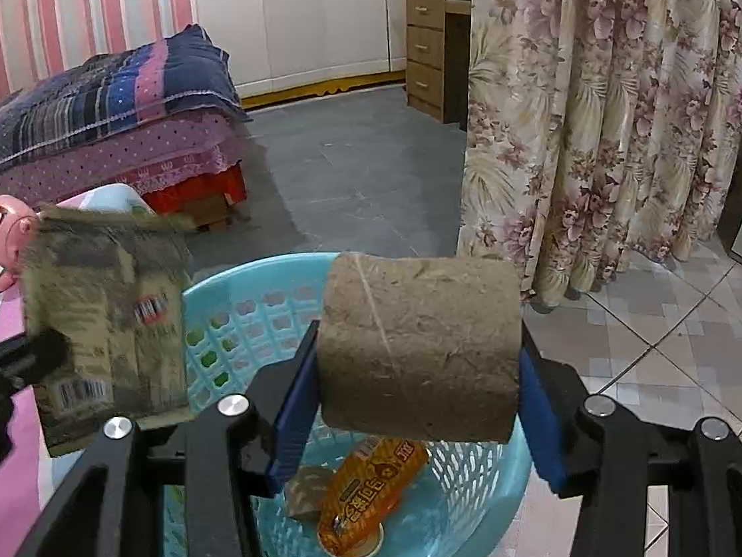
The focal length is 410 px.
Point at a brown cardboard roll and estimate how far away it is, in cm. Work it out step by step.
Pixel: (420, 342)
Edges: (316, 344), (519, 352)
Apparent size = √((519 − 316)² + (352 − 344)²) = 203 px
Real size ≈ 5.4 cm
Distance = focal length × real size ÷ apparent size = 410 × 5.4 ÷ 203 = 10.9 cm
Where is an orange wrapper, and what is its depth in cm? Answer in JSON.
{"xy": [373, 489], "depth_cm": 32.0}
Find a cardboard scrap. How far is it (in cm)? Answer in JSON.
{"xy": [303, 496], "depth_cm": 31.2}
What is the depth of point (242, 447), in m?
0.07
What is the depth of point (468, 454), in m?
0.26
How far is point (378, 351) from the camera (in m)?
0.10
